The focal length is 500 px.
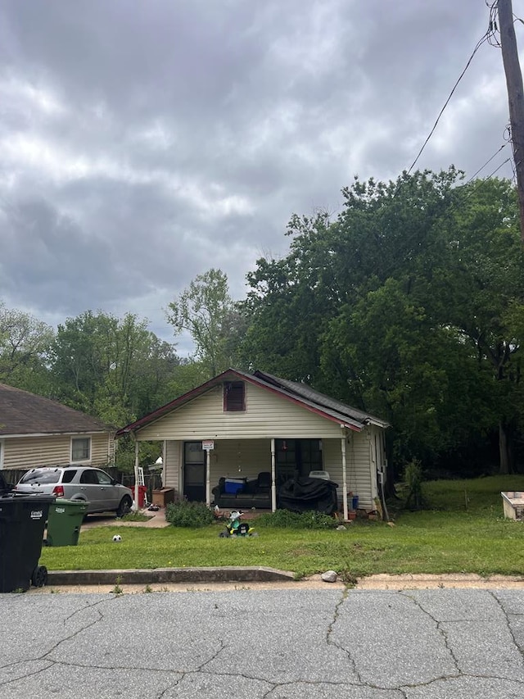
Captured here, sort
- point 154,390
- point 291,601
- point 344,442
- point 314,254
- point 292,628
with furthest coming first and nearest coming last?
point 154,390 > point 314,254 > point 344,442 > point 291,601 > point 292,628

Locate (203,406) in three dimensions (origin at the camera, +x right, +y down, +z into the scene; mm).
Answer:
(-1749, 1712, 15055)

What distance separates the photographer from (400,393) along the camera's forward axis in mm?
17656

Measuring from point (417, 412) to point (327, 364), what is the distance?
4.08m

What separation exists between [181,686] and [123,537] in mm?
7949

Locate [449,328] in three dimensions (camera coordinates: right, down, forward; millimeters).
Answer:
(9029, -1023, 24219)

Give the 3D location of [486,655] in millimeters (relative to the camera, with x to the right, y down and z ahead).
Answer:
(1832, 2490, 4109)

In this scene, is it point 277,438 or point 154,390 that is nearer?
point 277,438

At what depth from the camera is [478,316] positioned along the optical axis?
23516mm

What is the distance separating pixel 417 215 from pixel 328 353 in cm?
641

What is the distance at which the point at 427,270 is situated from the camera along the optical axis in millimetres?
20250

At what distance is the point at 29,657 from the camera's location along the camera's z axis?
4.37 m

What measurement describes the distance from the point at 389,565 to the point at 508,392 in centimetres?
1877

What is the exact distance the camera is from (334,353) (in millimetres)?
19969

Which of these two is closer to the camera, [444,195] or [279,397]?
[279,397]

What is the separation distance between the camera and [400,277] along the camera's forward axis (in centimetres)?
1978

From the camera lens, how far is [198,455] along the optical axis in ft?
55.6

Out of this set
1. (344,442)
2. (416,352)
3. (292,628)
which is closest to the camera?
(292,628)

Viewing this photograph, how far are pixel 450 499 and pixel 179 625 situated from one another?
16.8m

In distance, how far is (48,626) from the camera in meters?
5.11

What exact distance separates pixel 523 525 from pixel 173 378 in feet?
111

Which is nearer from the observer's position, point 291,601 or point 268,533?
point 291,601

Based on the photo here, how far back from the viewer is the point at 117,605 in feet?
19.0
